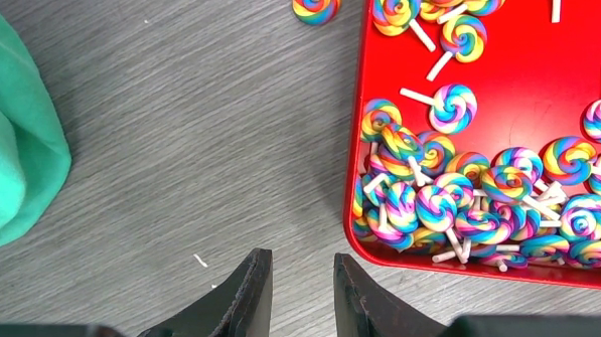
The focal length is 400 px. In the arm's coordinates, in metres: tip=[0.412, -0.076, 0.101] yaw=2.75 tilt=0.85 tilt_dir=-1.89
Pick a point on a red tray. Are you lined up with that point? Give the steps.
Red tray: at (535, 80)
Going straight down, the gripper lands at: (315, 236)
Error right in the picture ≈ 0.124 m
Error up in the picture ≈ 0.088 m
Picture right, in the arm's axes = (cos(yaw), sin(yaw)) = (cos(2.75), sin(2.75)) = (-0.924, 0.382)
Picture up, in the arm's axes = (-sin(yaw), cos(yaw)) = (-0.382, -0.924)
Move = error right × picture right + error up × picture up = 0.124 × (-0.924, 0.382) + 0.088 × (-0.382, -0.924) = (-0.148, -0.034) m
Target = tip + move = (0.412, -0.076) + (-0.148, -0.034) = (0.264, -0.110) m
Distance to move = √((-0.148)² + (-0.034)²) = 0.152 m
Lined up (within 0.02 m)? 0.152 ≥ 0.02, so no
